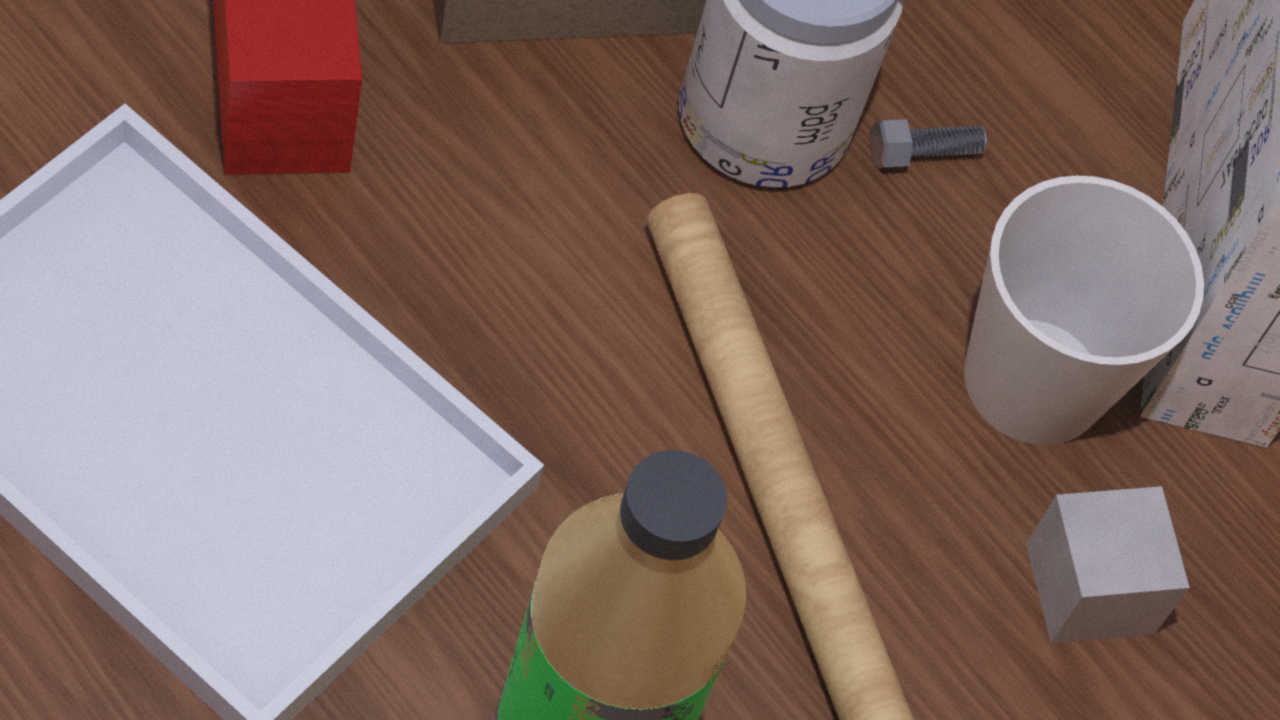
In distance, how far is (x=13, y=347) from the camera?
3.553ft

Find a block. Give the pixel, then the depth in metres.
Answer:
[1106,564], 1.066 metres

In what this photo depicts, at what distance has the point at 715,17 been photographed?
3.645 feet

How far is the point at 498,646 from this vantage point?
1058 millimetres

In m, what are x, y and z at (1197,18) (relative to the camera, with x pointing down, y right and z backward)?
(-0.142, 0.232, -1.220)

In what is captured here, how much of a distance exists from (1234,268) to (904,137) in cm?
17.2

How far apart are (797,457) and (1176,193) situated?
20.9cm

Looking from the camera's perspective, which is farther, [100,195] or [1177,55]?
[1177,55]

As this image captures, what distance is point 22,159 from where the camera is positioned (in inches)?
44.35

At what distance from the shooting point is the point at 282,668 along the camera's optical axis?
1038mm

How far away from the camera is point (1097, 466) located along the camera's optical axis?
113.4 centimetres

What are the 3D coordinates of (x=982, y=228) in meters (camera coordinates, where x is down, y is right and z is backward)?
(-0.053, 0.138, -1.180)

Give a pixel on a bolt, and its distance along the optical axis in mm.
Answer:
(922,142), 1179 mm

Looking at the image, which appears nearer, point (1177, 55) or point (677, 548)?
point (677, 548)

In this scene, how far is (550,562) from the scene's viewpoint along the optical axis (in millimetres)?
910

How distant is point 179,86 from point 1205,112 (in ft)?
1.33

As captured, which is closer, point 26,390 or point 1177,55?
point 26,390

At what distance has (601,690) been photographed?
0.91m

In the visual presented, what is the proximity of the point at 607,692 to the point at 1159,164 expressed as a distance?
0.42 metres
